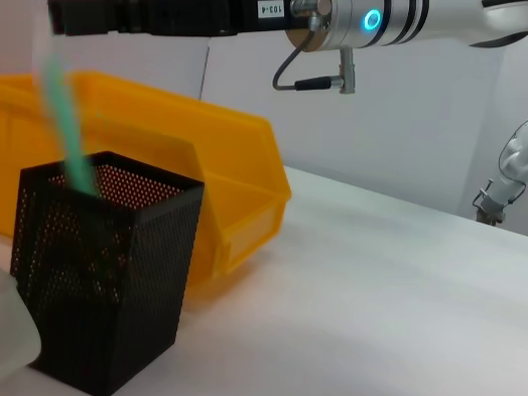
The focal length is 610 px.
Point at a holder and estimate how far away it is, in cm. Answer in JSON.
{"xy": [102, 277], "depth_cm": 31.6}
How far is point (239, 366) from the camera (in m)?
0.387
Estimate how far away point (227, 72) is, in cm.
88.6
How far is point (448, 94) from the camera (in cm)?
83.0
